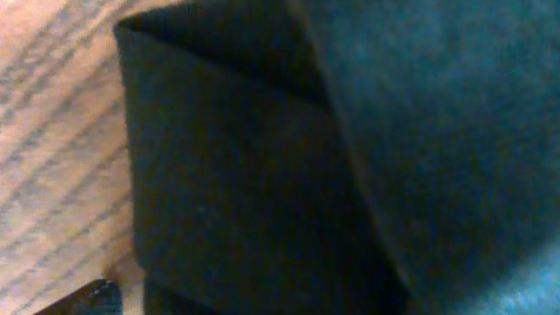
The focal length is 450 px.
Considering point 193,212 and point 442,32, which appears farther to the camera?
point 193,212

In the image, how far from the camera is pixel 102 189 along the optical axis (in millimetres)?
90

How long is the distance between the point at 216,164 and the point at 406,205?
35 mm

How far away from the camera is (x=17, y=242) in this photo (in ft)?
0.31

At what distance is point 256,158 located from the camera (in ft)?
0.27

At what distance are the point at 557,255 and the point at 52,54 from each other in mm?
90

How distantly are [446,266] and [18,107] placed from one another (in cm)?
8.0

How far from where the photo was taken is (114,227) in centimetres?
9.3

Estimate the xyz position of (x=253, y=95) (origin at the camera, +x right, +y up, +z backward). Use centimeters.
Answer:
(-0.5, 1.1, -8.0)

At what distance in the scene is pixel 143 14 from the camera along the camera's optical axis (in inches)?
3.04

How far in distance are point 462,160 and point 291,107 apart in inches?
1.20

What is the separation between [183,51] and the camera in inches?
3.13

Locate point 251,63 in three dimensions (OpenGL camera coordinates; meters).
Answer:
(-0.005, 0.016, -0.079)

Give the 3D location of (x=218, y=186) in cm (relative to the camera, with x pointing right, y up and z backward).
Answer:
(-1.2, -0.5, -8.6)

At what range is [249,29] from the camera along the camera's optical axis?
77 millimetres

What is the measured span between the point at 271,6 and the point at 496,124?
1.62 inches

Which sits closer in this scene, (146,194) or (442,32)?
(442,32)

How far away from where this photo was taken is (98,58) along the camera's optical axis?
0.262ft

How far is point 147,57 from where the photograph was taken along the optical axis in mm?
80

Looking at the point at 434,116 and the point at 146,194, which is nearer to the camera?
the point at 434,116

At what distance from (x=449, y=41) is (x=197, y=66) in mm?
43
